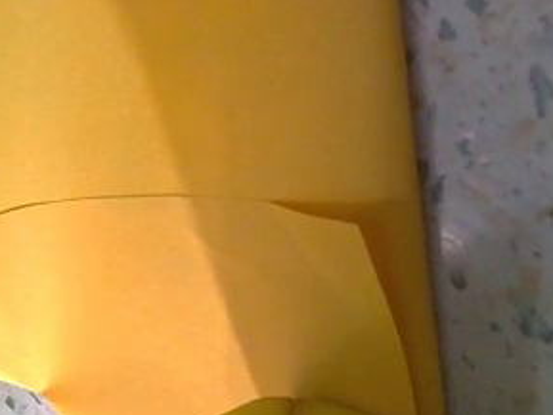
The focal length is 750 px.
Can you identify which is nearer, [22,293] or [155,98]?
[155,98]

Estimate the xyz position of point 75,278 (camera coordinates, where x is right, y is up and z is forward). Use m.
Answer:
(-0.029, -0.010, 0.108)

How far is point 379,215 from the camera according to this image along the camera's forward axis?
7.8 centimetres

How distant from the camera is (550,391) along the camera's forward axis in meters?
0.073

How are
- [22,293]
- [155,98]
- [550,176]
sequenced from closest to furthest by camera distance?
[550,176], [155,98], [22,293]

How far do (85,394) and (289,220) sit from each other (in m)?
0.055

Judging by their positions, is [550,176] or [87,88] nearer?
[550,176]

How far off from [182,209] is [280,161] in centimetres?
1.7

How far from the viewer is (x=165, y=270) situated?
0.329ft

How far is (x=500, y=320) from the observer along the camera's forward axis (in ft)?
0.244

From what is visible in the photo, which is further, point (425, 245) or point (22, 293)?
point (22, 293)

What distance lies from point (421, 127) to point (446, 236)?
0.037ft

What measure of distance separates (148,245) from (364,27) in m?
0.043

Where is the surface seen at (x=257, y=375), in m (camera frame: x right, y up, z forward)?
(-0.002, -0.021, 0.098)

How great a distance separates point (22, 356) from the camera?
0.395ft

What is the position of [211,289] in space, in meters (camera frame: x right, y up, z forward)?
(-0.008, -0.010, 0.097)

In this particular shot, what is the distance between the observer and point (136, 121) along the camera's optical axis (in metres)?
0.092

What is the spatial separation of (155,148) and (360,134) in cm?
2.8

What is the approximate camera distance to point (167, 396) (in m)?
0.111

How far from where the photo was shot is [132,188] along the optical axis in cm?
9.7

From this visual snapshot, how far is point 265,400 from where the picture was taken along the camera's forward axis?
8.9 centimetres

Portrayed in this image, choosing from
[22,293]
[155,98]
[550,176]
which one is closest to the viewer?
[550,176]
